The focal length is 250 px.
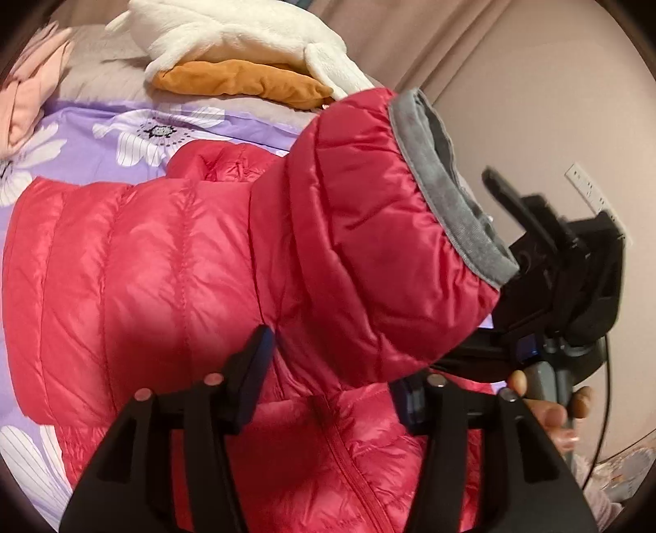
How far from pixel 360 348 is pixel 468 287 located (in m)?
0.041

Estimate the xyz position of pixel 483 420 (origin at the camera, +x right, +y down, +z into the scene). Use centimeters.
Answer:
(5.2, 5.2, 6.0)

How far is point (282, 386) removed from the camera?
110 millimetres

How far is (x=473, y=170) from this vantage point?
106.5cm

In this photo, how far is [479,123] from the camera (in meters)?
0.990

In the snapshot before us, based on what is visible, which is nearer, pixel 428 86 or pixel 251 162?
pixel 251 162

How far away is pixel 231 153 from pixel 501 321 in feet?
0.858

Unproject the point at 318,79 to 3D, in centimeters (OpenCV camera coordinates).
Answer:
(-1.6, -32.4, 34.6)

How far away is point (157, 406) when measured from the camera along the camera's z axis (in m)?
0.060

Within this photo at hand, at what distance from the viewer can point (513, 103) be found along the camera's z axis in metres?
0.790

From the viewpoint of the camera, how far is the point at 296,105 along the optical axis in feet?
1.194

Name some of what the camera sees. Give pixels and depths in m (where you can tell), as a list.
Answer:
- red puffer jacket (135, 267)
- orange cushion (237, 82): 0.285 m
- socket strip (591, 193)
- grey cuff (442, 193)
- purple flowered bedsheet (82, 151)
- white plush blanket (245, 33)

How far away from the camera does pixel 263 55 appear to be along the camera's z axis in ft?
0.962

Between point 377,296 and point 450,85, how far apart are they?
1.700 m

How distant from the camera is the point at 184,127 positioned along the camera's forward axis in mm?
294

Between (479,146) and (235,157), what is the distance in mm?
1304

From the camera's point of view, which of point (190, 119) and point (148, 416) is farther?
point (190, 119)

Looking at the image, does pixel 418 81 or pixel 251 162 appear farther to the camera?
pixel 418 81
